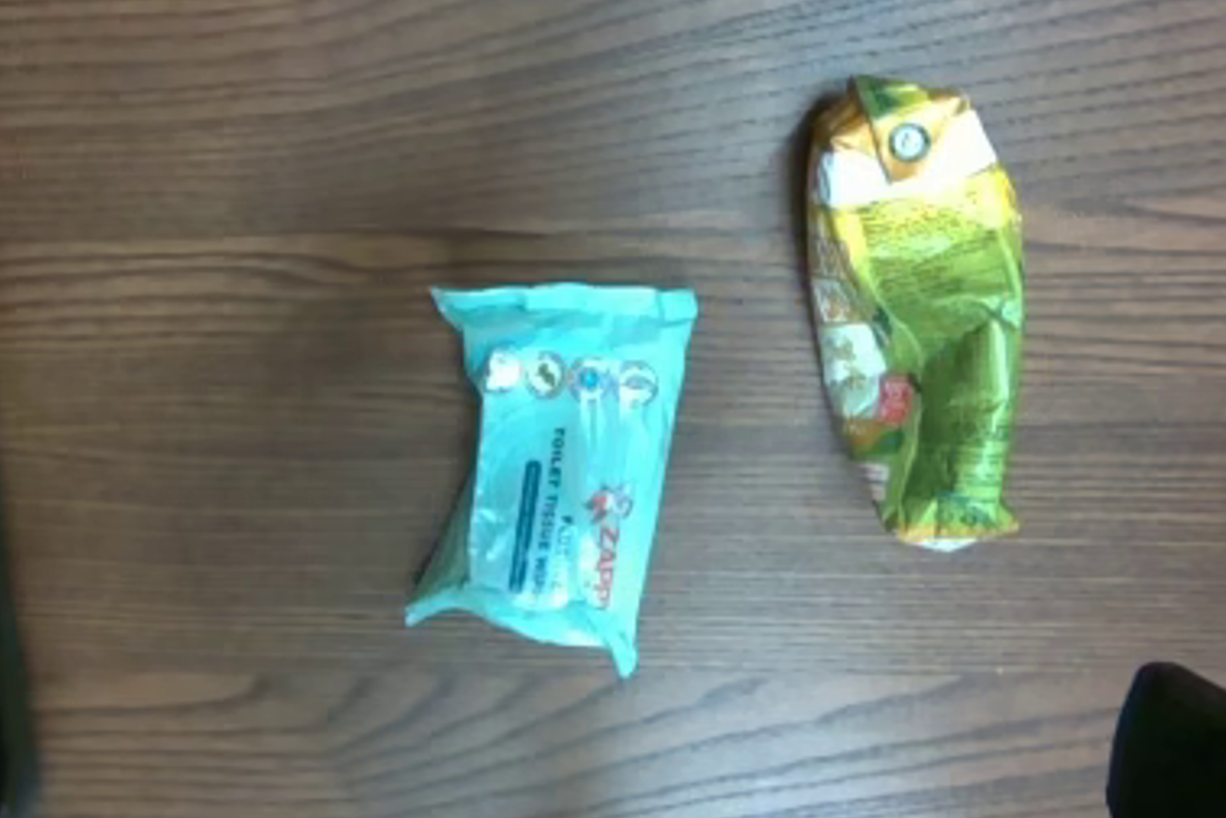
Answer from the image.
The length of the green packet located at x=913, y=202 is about 131 mm.
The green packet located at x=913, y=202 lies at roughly 292 mm from the camera.
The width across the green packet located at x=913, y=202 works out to 63 mm.
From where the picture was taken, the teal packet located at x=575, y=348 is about 340 mm away.
